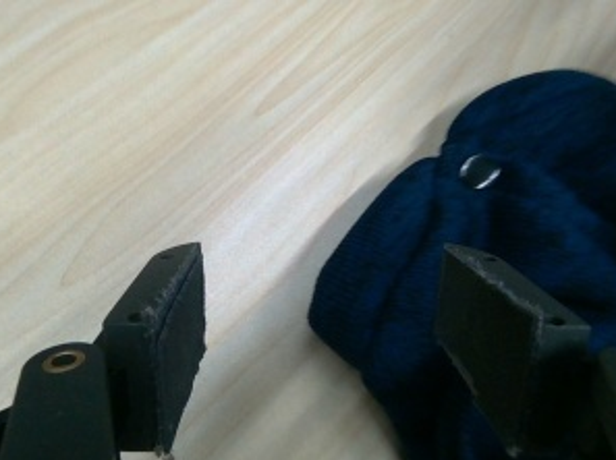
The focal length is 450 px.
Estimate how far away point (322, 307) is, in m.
0.14
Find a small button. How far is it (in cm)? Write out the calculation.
Pixel: (478, 173)
Endpoints: (466, 184), (490, 160)
Size in the image = sqrt((490 - 466)^2 + (184 - 160)^2) = 34 px
True size: about 1.2 cm
Distance from the camera = focal length * true size / size in the image = 450 * 1.2 / 34 = 15.9 cm
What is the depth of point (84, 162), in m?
0.17
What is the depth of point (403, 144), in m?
0.19
